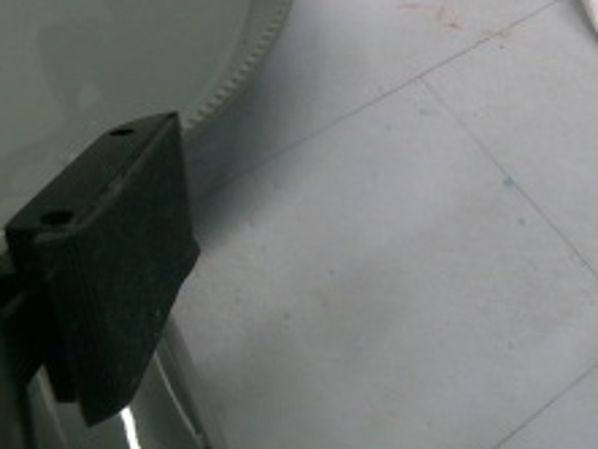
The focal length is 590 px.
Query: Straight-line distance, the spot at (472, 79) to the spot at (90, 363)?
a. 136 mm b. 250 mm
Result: a.
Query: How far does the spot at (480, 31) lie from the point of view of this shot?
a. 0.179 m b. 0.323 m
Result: a.
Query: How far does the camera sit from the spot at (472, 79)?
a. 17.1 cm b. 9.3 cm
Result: a.
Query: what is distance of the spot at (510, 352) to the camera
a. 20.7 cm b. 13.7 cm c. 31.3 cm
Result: b.
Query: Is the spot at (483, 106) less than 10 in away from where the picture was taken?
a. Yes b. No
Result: a.
